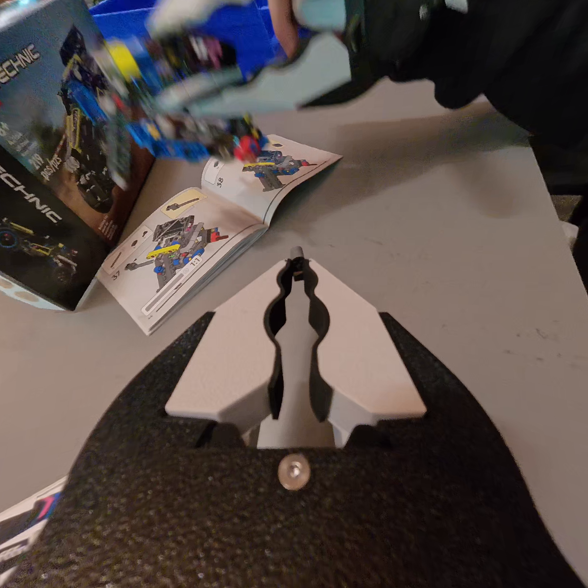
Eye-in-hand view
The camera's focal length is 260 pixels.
[request] The surface at (531, 422) is how far from the camera?
[reply] About 5.6 in.
[request] What is the depth value of the surface at (150, 365)?
[reply] About 3.0 in.
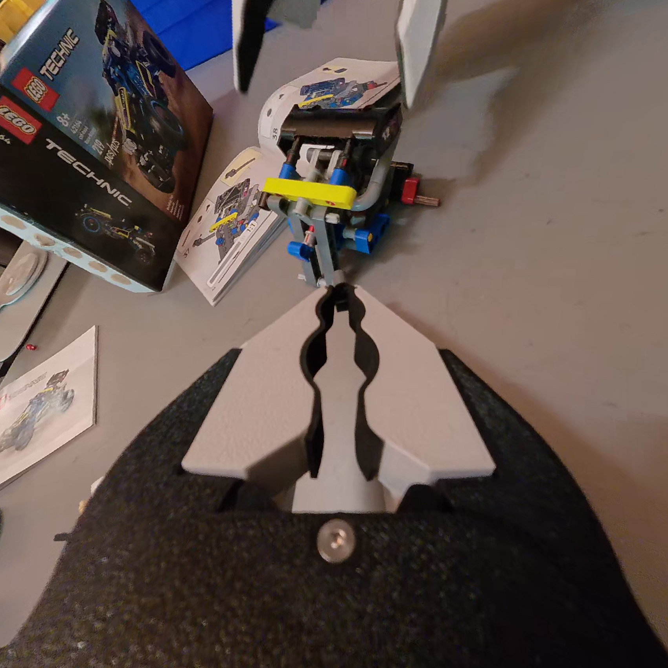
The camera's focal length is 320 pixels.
[request] The surface at (585, 363) is how far from the camera?
[reply] About 5.2 in.
[request] What is the depth value of the surface at (465, 241)?
[reply] About 7.0 in.
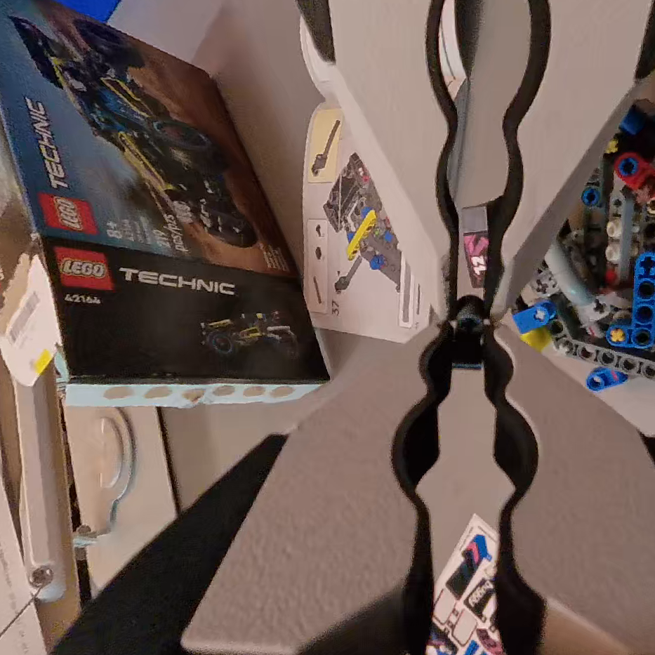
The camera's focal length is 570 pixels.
[request] The surface at (434, 24) is how far from the camera?
[reply] About 4.5 in.
[request] What is the depth value of the surface at (312, 4)?
[reply] About 4.6 in.
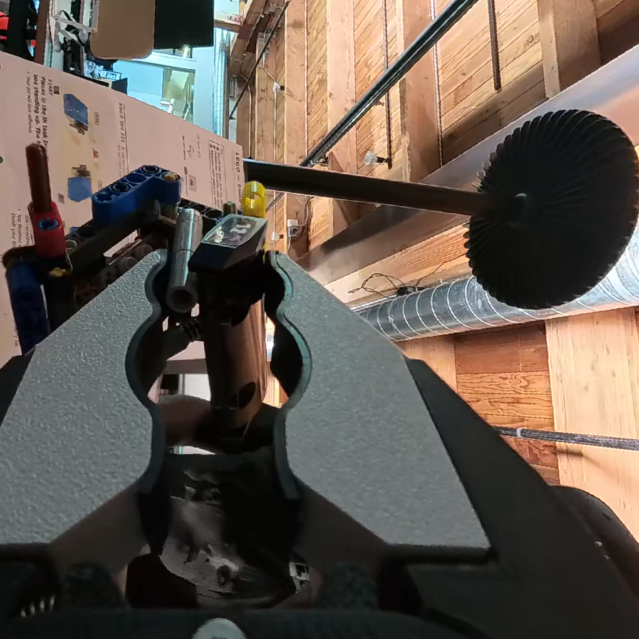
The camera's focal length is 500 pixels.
[request] The surface at (488, 596) is how far from the camera?
[reply] About 2.5 in.
[request] What is the depth value of the surface at (347, 604)?
[reply] About 2.3 in.
